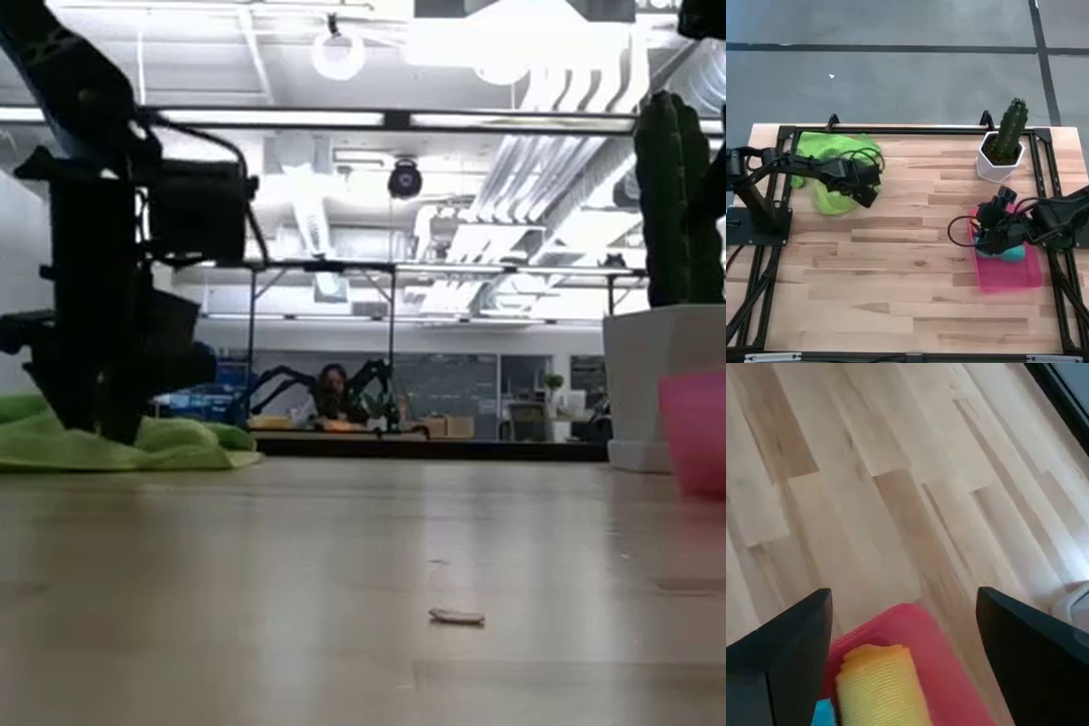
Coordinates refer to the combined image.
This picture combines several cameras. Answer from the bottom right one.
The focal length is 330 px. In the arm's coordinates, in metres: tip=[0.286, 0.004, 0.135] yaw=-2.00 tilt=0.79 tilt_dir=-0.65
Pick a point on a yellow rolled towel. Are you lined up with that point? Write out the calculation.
Yellow rolled towel: at (881, 685)
Going straight down, the gripper lands at: (847, 647)
Offset right in the image ~ 0.015 m
Offset up in the image ~ -0.026 m
Image right, in the arm's axes = (cos(yaw), sin(yaw)) = (cos(-2.00), sin(-2.00)) = (-0.416, -0.909)
Image up, in the arm's axes = (-sin(yaw), cos(yaw)) = (0.909, -0.416)
Move = offset right * image right + offset up * image up = 0.015 * (-0.416, -0.909) + (-0.026) * (0.909, -0.416) = (-0.030, -0.003) m
New position = tip + move = (0.286, 0.004) + (-0.030, -0.003) = (0.256, 0.001) m
Distance to move = sqrt((-0.030)**2 + (-0.003)**2) = 0.030 m
Lined up (within 0.02 m)? 0.030 >= 0.02, so no
